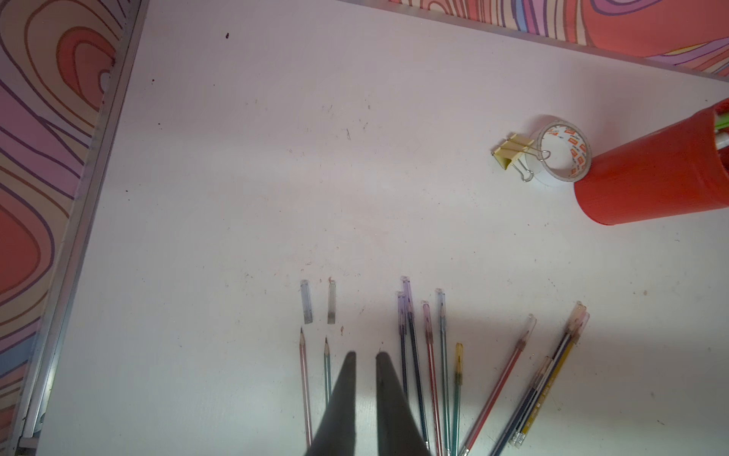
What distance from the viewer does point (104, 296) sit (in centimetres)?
31.3

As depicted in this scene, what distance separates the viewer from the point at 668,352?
385 mm

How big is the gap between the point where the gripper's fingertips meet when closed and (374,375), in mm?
274

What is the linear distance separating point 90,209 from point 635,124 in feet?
2.805

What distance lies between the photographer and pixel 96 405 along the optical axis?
296mm

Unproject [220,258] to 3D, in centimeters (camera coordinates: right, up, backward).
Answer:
(-19.1, -4.2, -33.4)

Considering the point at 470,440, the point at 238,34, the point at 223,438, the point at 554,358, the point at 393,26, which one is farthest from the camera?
the point at 393,26

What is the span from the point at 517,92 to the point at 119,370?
66.9 cm

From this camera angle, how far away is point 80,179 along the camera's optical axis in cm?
37.1

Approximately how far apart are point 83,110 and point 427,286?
545 millimetres

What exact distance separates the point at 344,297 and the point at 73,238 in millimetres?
373

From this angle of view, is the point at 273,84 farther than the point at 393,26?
No

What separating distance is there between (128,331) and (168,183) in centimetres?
17.8

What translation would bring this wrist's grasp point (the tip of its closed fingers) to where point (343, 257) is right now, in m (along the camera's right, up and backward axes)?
(-0.031, 0.007, -0.256)

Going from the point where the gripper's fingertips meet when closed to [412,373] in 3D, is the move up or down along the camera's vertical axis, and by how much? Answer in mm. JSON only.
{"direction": "down", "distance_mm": 136}

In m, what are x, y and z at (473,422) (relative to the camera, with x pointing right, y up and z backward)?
(0.143, -0.247, -0.339)

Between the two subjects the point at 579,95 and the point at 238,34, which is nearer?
the point at 238,34

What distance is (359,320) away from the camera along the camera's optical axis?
1.120ft

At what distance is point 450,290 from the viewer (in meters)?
0.361

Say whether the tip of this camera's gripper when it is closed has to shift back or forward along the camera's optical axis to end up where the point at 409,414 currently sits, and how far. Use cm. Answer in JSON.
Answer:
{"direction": "back", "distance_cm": 3.0}

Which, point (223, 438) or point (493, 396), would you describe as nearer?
point (223, 438)

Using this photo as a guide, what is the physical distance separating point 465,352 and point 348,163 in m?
0.298

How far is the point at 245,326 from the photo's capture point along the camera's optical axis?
1.067 ft

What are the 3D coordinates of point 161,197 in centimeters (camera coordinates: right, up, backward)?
(-27.1, 3.3, -33.7)

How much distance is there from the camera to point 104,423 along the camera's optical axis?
0.295 metres

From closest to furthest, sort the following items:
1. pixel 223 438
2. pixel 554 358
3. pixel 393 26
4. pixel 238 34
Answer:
pixel 223 438 → pixel 554 358 → pixel 238 34 → pixel 393 26

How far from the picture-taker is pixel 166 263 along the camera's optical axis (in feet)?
1.069
